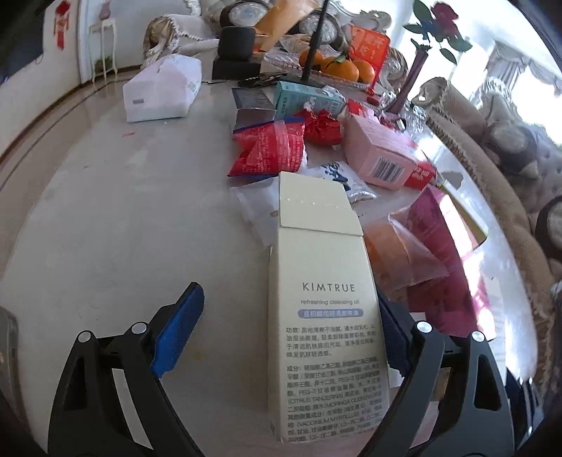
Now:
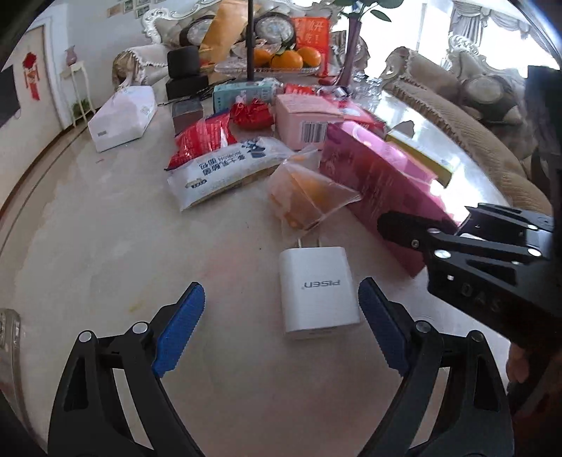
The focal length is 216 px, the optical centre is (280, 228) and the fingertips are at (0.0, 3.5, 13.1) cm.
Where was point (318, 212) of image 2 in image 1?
[410, 279]
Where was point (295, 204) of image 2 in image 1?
[396, 268]
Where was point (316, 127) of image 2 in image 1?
[390, 166]
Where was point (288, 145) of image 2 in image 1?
[360, 175]
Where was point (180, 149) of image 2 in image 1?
[248, 153]
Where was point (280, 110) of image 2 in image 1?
[356, 135]
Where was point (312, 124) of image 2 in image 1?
[387, 163]
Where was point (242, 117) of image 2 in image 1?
[312, 129]
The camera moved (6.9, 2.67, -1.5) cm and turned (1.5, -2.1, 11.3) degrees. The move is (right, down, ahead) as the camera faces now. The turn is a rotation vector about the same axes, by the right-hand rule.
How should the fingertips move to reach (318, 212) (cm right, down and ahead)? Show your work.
Match in image 1: (410, 279)
Lens distortion: too large to triangulate
Estimated depth ≈ 12.4 cm
Right of the camera = (x - centre x) · depth / focal length = (318 - 280) · 12.4 / 216 = 2.2 cm
Down from the camera = (y - centre y) · depth / focal length = (212 - 228) · 12.4 / 216 = -0.9 cm
Offset = (right, down, depth) - fingertips = (2.2, -0.9, 12.4) - (0.0, 3.5, 13.1) = (2.2, -4.4, -0.7) cm
Between the fingers? no
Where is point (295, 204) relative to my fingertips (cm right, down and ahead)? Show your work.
Match in image 1: (396, 268)
Lens distortion: too large to triangulate
Estimated depth ≈ 12.8 cm
Right of the camera = (x - centre x) · depth / focal length = (295 - 280) · 12.8 / 216 = 0.9 cm
Down from the camera = (y - centre y) · depth / focal length = (204 - 228) · 12.8 / 216 = -1.4 cm
Offset = (right, down, depth) - fingertips = (0.9, -1.4, 12.8) - (0.0, 3.5, 13.1) = (0.9, -4.9, -0.3) cm
Between the fingers? no
